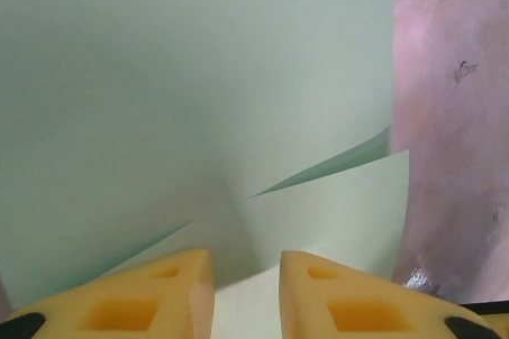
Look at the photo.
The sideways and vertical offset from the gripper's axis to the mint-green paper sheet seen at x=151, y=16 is 2 cm left and 5 cm up.
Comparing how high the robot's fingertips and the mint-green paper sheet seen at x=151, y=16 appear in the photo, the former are lower.
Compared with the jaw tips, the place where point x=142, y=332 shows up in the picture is lower.
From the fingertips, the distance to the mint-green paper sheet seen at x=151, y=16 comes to 6 cm.
